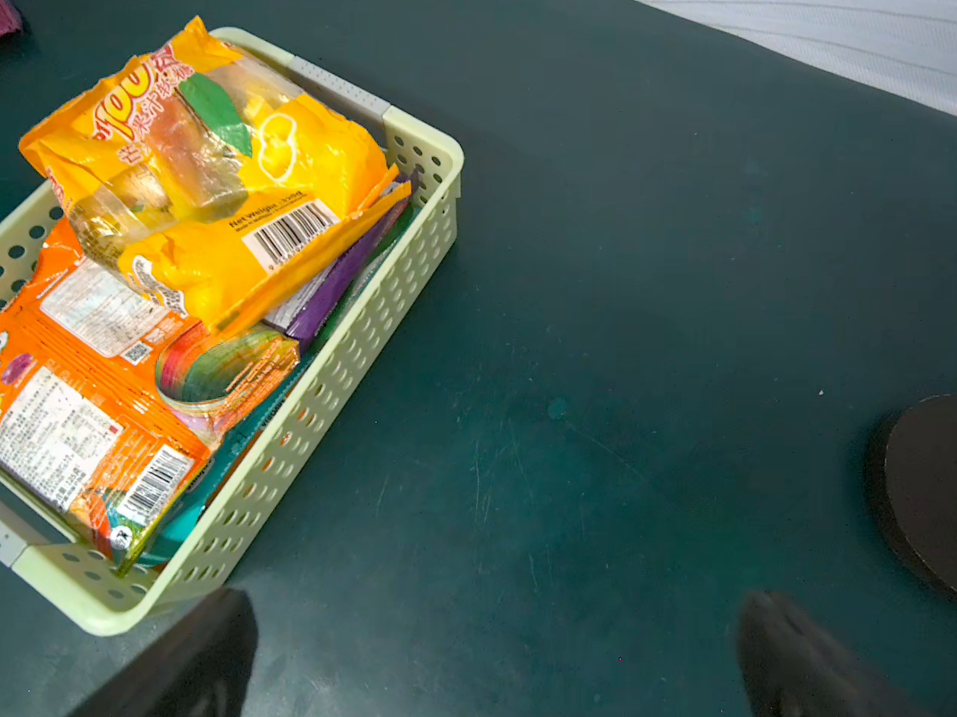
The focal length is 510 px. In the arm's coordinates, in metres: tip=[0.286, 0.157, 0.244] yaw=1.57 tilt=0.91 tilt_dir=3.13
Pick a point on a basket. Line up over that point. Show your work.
Basket: at (358, 328)
Going straight down, the gripper lands at: (479, 604)
Error right in the picture ≈ -0.073 m
Error up in the picture ≈ 0.135 m
Picture right, in the arm's axes = (cos(yaw), sin(yaw)) = (cos(1.57), sin(1.57)) = (0.001, 1.000)
Picture up, in the arm's axes = (-sin(yaw), cos(yaw)) = (-1.000, 0.001)
Move = error right × picture right + error up × picture up = -0.073 × (0.001, 1.000) + 0.135 × (-1.000, 0.001) = (-0.135, -0.073) m
Target = tip + move = (0.286, 0.157) + (-0.135, -0.073) = (0.151, 0.084) m
Distance to move = √((-0.135)² + (-0.073)²) = 0.153 m
Lined up before moving (within 0.02 m)? 0.153 ≥ 0.02, so no
